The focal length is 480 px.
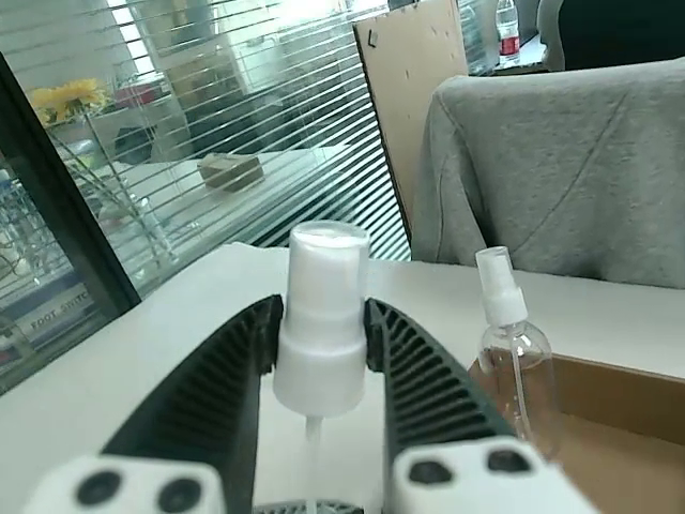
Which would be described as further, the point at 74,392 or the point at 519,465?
the point at 74,392

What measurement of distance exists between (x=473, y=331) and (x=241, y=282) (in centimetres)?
39.3

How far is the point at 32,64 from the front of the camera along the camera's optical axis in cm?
71.8

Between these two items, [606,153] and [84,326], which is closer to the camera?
[606,153]

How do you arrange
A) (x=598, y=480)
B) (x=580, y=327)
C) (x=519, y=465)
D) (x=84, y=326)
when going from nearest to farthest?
(x=519, y=465) < (x=598, y=480) < (x=580, y=327) < (x=84, y=326)

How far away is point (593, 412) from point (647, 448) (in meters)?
0.038

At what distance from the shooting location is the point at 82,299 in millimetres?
774

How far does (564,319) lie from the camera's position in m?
0.474

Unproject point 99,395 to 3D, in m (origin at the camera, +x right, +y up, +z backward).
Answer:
(-0.292, -0.160, -0.561)

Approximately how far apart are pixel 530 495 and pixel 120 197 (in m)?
0.884

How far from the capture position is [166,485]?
7.2 cm

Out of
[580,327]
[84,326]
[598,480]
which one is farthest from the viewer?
[84,326]

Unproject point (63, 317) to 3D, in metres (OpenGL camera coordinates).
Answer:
(-0.446, -0.094, -0.753)

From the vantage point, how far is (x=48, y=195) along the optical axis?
0.732 metres

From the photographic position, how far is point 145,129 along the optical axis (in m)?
0.851

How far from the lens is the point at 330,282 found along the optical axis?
0.399ft

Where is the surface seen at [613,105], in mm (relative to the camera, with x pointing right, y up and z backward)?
(215, 124, -397)

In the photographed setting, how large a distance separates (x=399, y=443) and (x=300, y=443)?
1.145 feet

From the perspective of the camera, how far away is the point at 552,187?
1.544 ft

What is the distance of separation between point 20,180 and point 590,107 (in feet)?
2.461

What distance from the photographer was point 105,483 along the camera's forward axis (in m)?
0.072

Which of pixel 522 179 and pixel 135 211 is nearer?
pixel 522 179

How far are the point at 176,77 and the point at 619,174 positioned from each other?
757 millimetres
